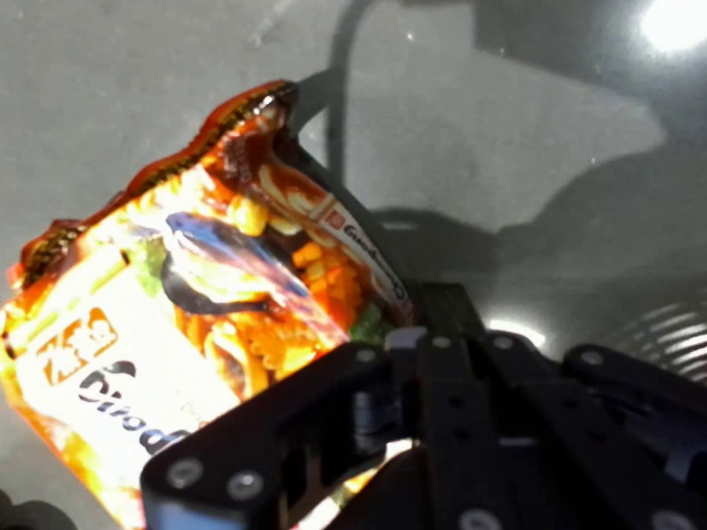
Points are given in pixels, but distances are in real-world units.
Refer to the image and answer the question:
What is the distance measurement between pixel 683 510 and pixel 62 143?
205 millimetres

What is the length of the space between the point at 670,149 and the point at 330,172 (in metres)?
0.111

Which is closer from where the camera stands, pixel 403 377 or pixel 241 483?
pixel 241 483

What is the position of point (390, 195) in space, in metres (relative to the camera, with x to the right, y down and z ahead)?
(0.013, -0.024, 0.187)

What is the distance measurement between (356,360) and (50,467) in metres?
0.182

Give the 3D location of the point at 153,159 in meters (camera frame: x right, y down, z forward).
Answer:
(-0.071, -0.037, 0.191)

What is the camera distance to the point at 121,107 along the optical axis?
0.188 metres

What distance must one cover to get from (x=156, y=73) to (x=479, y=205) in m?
0.119

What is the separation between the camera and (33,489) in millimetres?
231

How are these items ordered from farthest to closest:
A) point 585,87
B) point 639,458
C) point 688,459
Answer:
point 585,87
point 688,459
point 639,458

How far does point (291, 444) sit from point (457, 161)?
11.9 centimetres

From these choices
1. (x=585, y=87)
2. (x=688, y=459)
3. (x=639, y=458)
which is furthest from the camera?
(x=585, y=87)

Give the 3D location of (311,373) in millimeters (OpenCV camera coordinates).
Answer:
(-9, 23, 112)

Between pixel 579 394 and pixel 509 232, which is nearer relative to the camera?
pixel 579 394

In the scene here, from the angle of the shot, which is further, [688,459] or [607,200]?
[607,200]

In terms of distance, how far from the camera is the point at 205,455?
8.8cm

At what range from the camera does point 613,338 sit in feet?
0.633

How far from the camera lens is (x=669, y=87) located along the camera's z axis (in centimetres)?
17.1

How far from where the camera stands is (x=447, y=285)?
164mm

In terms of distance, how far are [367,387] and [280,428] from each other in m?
0.024

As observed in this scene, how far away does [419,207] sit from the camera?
0.187 m

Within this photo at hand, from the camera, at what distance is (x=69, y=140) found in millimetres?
192

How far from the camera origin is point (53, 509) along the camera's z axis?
232 millimetres
